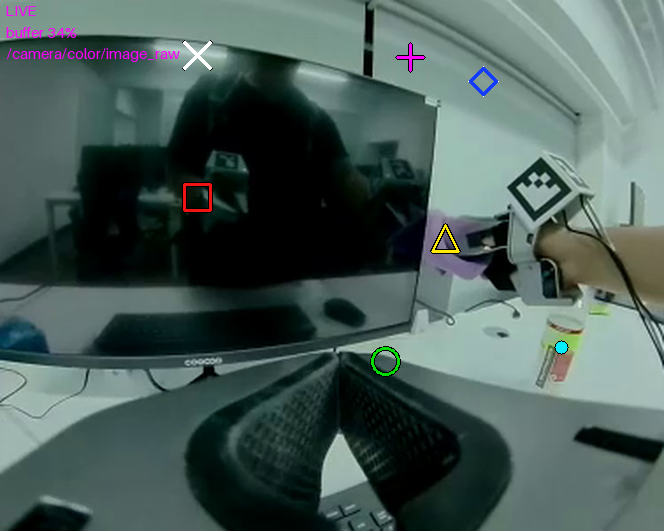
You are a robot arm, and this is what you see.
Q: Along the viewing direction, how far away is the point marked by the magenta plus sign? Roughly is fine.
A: 31 inches
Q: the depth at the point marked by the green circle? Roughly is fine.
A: 4 inches
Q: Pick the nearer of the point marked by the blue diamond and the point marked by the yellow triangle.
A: the point marked by the yellow triangle
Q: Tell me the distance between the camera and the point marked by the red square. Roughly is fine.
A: 10 inches
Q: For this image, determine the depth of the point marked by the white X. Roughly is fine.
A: 8 inches
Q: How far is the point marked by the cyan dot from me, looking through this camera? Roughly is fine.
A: 14 inches
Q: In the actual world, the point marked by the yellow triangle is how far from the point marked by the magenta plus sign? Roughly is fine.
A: 34 inches
